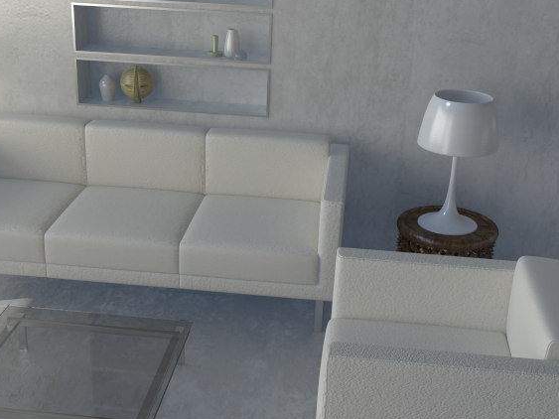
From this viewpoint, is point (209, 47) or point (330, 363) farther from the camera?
point (209, 47)

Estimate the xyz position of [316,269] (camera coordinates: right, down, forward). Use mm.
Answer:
(149, 244, 3563)

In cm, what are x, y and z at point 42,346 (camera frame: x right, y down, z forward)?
(-85, 49, 312)

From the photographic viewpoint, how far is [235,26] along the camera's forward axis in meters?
4.30

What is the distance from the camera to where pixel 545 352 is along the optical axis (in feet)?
7.83

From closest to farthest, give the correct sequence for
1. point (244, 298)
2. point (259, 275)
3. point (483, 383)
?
point (483, 383) → point (259, 275) → point (244, 298)

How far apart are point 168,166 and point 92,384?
1.45 metres

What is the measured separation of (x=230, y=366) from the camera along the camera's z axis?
3.40 metres

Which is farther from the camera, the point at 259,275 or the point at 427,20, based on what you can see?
the point at 427,20

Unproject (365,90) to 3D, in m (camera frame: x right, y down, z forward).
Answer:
(0.40, -0.55, 4.14)

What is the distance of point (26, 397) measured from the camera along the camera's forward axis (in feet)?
9.22

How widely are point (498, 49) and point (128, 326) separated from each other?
2.07 metres

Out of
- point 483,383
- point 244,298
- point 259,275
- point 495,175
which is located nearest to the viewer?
point 483,383

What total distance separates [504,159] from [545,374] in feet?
6.64

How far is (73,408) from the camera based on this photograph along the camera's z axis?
2764mm

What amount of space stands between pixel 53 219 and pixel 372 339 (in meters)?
1.60

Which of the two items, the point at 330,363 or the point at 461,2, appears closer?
the point at 330,363

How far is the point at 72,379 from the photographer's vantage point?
9.58 ft

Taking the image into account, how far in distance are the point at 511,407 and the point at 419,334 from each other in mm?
600

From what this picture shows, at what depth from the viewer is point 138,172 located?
4135 mm

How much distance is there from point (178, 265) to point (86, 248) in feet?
1.26

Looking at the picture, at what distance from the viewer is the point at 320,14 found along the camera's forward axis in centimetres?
403

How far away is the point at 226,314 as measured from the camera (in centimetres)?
380
